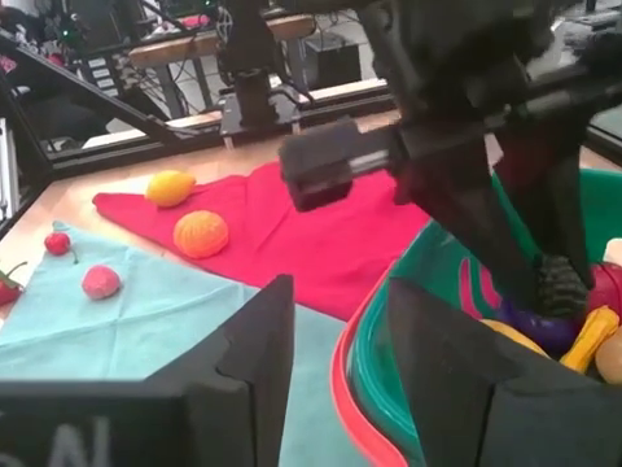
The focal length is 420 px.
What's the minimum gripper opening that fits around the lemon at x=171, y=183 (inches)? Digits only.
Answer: 1.8
